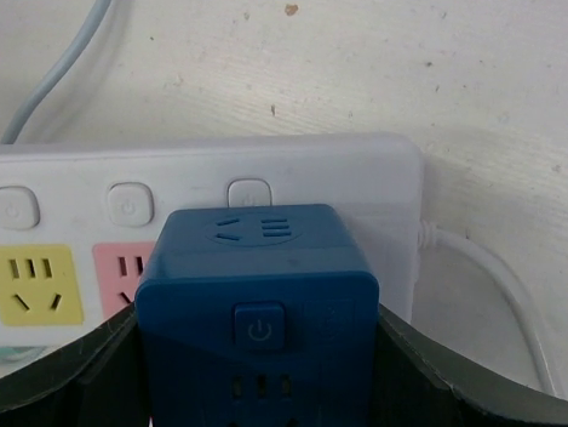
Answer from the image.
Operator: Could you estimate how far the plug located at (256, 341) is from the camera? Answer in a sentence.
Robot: It's roughly 11.1 cm from the lens.
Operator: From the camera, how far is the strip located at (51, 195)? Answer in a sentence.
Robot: The camera is 16.0 cm from the strip located at (51, 195).
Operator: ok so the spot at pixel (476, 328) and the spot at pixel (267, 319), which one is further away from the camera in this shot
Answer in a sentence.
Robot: That would be the spot at pixel (476, 328).
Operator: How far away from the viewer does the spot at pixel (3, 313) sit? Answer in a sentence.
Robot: I'd estimate 17.3 cm.
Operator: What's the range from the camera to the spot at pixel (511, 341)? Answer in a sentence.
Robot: The spot at pixel (511, 341) sits about 19.2 cm away.
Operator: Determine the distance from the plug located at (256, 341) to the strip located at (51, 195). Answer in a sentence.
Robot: That's roughly 9.5 cm.
